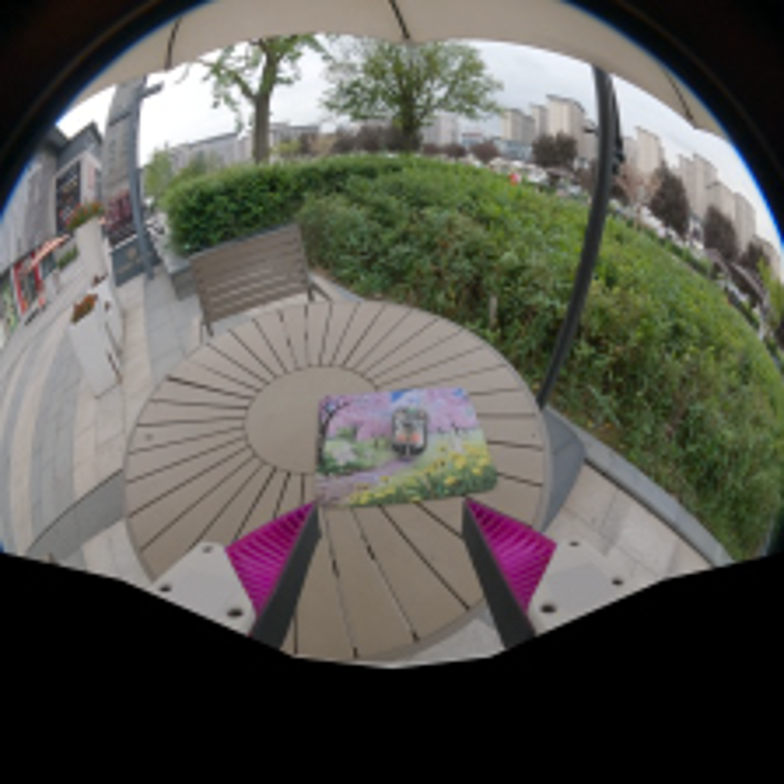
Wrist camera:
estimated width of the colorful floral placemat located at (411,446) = 11 in
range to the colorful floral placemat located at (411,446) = 18 in
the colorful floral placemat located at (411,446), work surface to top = 1 in
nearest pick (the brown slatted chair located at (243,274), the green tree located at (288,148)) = the brown slatted chair
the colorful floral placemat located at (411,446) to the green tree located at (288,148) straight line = 233 in
